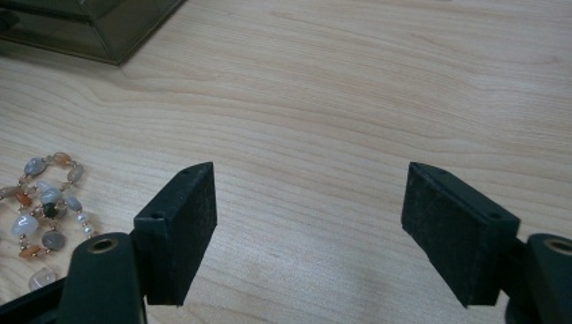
**Question:** what depth is pixel (542,53) at
Use inches.
**Answer:** 8 inches

**Question:** So how far away from us is pixel (320,299) in this picture, in inches?
**Answer:** 5 inches

**Question:** How much is the distance from pixel (398,80) to pixel (239,123), in inches?
**Answer:** 4 inches

**Question:** Give an estimate of the distance between pixel (26,150) and pixel (320,299). Use inches.
**Answer:** 8 inches

